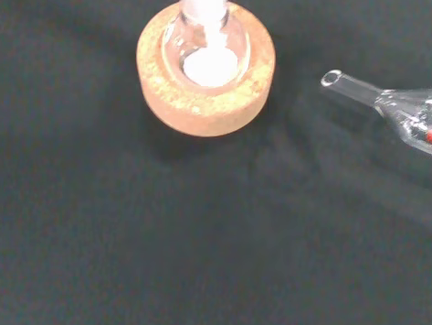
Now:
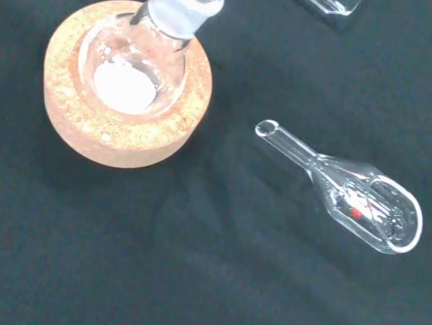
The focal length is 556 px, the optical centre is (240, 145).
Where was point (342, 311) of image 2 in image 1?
out of view
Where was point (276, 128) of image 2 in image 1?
[339, 76]
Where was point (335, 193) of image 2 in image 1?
[408, 123]
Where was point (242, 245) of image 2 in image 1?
[330, 182]
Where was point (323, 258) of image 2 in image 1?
[408, 182]
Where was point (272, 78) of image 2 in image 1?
[329, 36]
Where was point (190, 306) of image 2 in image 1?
[294, 238]
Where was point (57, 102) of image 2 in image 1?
[153, 90]
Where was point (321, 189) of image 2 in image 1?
[393, 122]
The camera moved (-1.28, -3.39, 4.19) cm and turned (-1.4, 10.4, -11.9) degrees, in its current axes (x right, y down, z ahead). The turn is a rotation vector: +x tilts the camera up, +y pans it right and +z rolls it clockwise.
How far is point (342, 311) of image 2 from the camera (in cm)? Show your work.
Same point in image 1: out of view, so can't triangulate
Depth ≈ 29.5 cm
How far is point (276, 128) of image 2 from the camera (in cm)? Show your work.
Same point in image 1: (339, 76)
Lens distortion: small
Corrected for the turn = (339, 76) rotated by (1.4, -10.4, 11.9) degrees = (251, 75)
Disparity in y = 75 - 128 = -53 px
Pixels from centre = 75 - 145 = -70 px
Depth = (focal length × move down - pixels from centre × move ahead) / disparity = (556 × (-3.39) - (-70) × 4.19) / (-53) = (-1884.84 - (-293.3)) / (-53) = -1591.54 / (-53) = 30.0 cm
